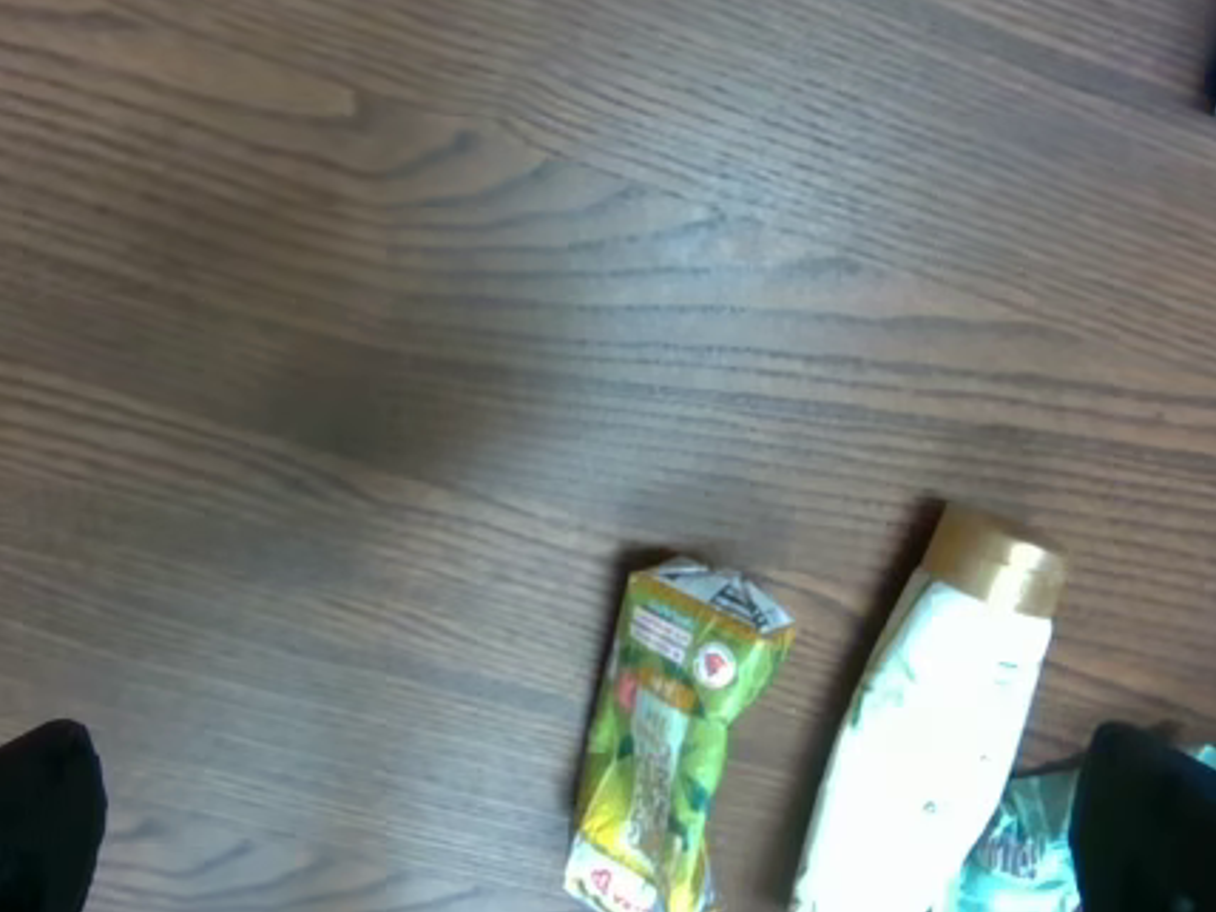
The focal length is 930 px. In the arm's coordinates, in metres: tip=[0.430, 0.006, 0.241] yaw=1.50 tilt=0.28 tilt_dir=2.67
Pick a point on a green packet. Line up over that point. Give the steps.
Green packet: at (703, 634)
Where the gripper would land: (493, 410)
Error right in the picture ≈ 0.068 m
Error up in the picture ≈ -0.067 m
Picture right, in the arm's axes = (cos(yaw), sin(yaw)) = (cos(1.50), sin(1.50)) = (0.071, 0.997)
Picture up, in the arm's axes = (-sin(yaw), cos(yaw)) = (-0.997, 0.071)
Move = error right × picture right + error up × picture up = 0.068 × (0.071, 0.997) + (-0.067) × (-0.997, 0.071) = (0.072, 0.063) m
Target = tip + move = (0.430, 0.006) + (0.072, 0.063) = (0.502, 0.069) m
Length of the move = √(0.072² + 0.063²) = 0.096 m
Lined up before moving (within 0.02 m)? 0.096 ≥ 0.02, so no
